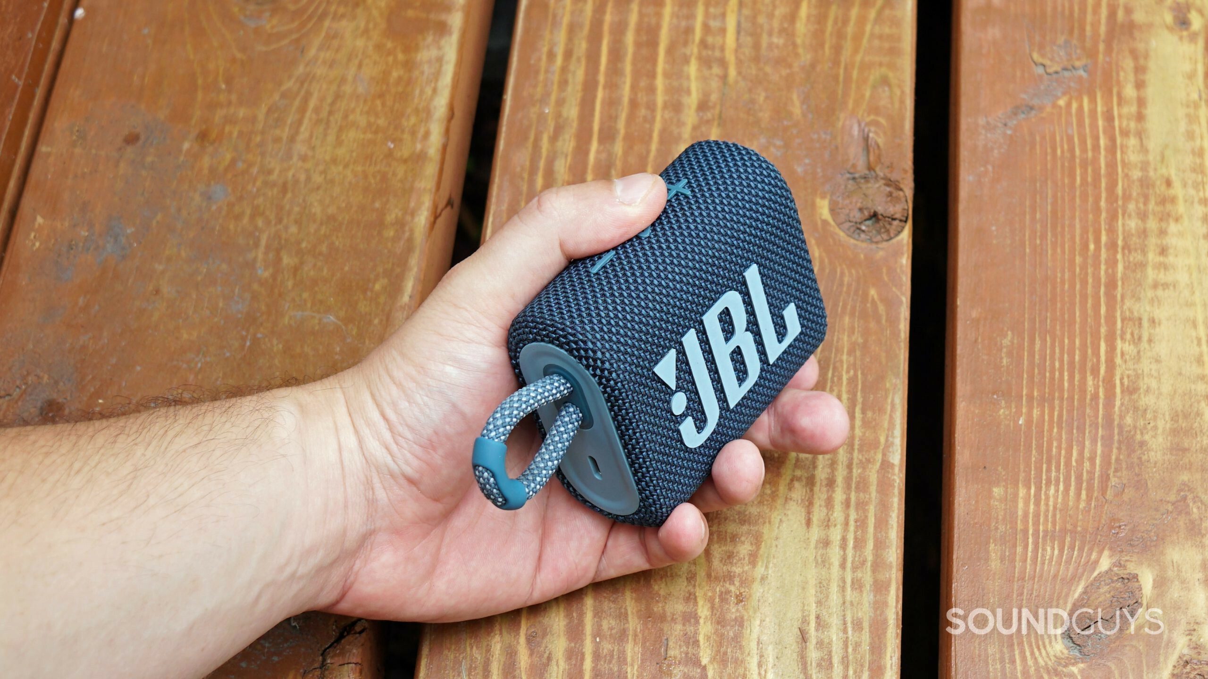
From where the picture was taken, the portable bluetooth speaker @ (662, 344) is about 34.4 centimeters away.
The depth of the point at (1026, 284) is 41.5 centimeters.
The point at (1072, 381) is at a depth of 40.5 centimeters.
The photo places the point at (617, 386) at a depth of 33.9 centimeters.
